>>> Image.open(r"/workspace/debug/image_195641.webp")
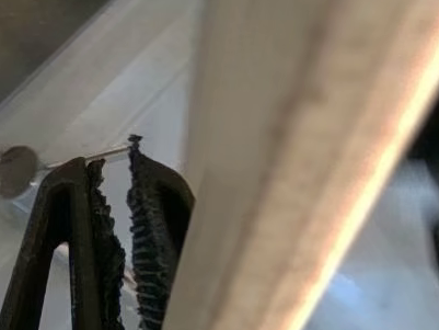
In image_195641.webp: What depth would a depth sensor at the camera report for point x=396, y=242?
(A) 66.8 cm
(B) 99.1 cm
(A) 66.8 cm
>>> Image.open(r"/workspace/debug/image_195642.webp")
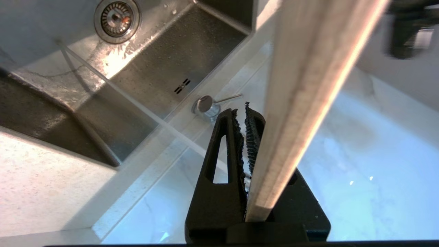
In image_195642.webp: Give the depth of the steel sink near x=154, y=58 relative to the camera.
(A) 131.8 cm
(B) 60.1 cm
(B) 60.1 cm
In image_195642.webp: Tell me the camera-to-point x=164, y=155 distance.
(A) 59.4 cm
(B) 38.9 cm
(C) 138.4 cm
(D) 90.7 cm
(A) 59.4 cm
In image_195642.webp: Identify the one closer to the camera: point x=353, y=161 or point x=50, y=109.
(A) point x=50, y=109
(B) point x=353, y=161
(A) point x=50, y=109
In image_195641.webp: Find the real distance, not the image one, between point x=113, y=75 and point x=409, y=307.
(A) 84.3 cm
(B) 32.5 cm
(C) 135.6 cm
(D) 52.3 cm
(B) 32.5 cm
